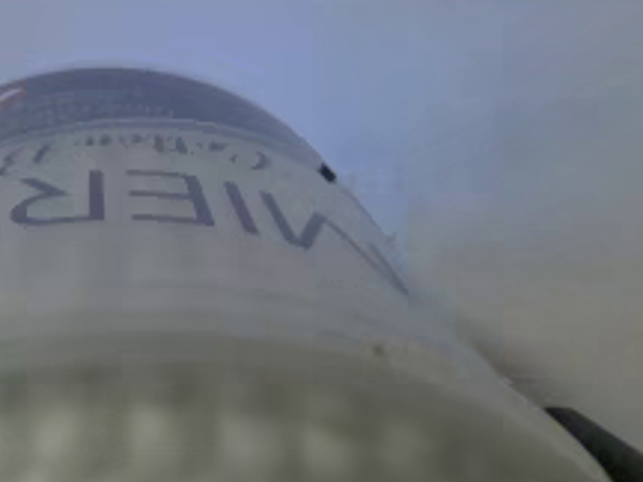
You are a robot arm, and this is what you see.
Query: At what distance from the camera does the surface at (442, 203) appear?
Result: 0.232 meters
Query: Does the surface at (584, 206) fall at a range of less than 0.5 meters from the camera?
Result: yes
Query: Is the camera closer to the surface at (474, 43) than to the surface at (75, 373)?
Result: no
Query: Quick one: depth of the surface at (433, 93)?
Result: 0.218 meters
